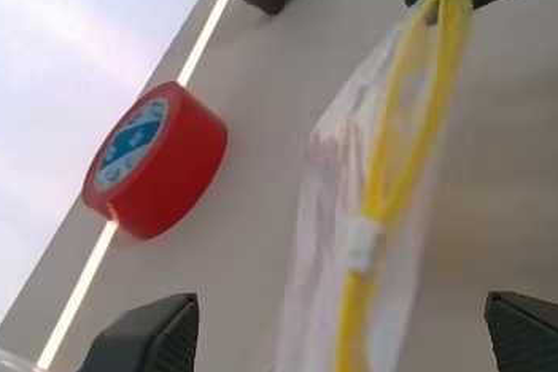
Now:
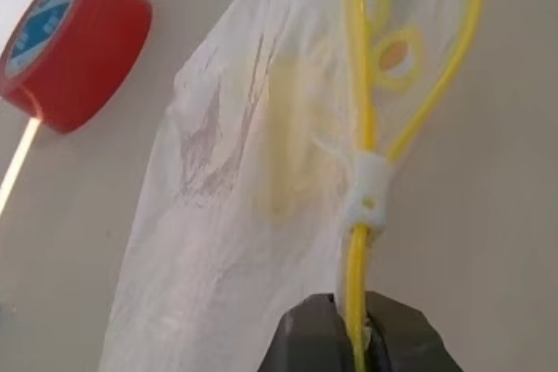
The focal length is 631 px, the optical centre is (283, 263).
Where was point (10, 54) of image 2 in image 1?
[99, 165]
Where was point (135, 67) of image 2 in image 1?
[209, 186]
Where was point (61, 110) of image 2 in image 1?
[140, 218]
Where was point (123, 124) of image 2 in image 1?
[195, 240]
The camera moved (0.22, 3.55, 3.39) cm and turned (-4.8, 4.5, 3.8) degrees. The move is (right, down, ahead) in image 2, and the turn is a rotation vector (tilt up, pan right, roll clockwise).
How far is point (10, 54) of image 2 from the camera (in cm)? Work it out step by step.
Same point in image 1: (99, 165)
Lens distortion: small
With the camera's turn undone = (99, 165) rotated by (4.8, -4.5, -3.8) degrees = (32, 121)
Disparity in y = 121 - 54 = 67 px
Pixels from centre = 121 - 263 = -142 px
Depth = (focal length * move down - pixels from centre * move ahead) / disparity = (631 * 3.55 - (-142) * 3.39) / 67 = (2240.05 - (-481.38)) / 67 = 2721.43 / 67 = 40.6 cm
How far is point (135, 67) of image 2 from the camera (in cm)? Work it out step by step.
Same point in image 1: (209, 186)
Lens distortion: small
With the camera's turn undone = (209, 186) rotated by (4.8, -4.5, -3.8) degrees = (150, 137)
Disparity in y = 137 - 67 = 70 px
Pixels from centre = 137 - 263 = -126 px
Depth = (focal length * move down - pixels from centre * move ahead) / disparity = (631 * 3.55 - (-126) * 3.39) / 70 = (2240.05 - (-427.14)) / 70 = 2667.19 / 70 = 38.1 cm
